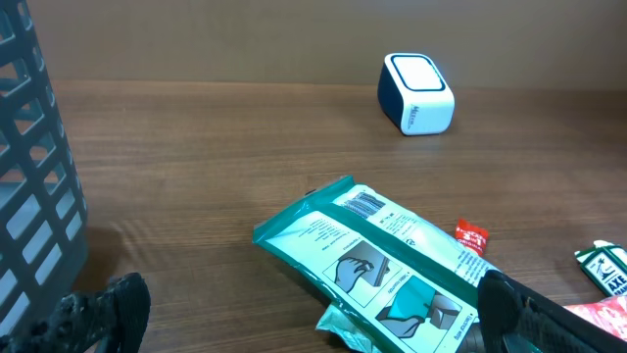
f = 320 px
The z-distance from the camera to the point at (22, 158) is seventeen centimetres.
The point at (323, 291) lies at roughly twenty-two centimetres from the camera.
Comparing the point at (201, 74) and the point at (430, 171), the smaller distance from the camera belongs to the point at (430, 171).
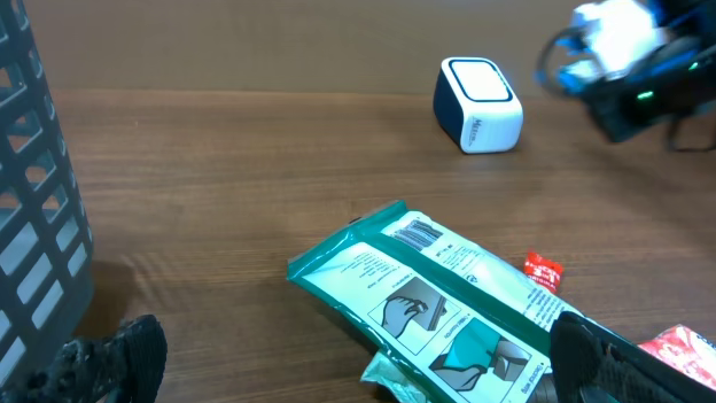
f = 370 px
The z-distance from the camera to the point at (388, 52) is fifty-eight centimetres.
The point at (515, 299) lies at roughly twenty-five centimetres from the camera.
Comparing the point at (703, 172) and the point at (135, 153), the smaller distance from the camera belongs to the point at (135, 153).
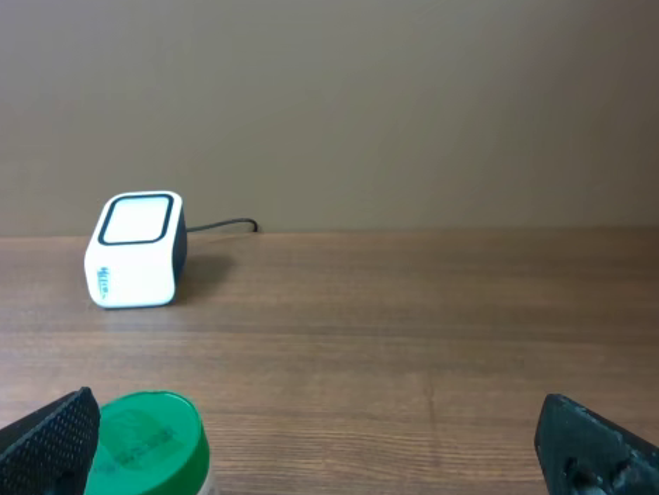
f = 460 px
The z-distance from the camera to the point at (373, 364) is thirty-eight centimetres.
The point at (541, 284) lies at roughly forty-nine centimetres from the camera.
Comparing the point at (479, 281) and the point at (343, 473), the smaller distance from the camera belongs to the point at (343, 473).
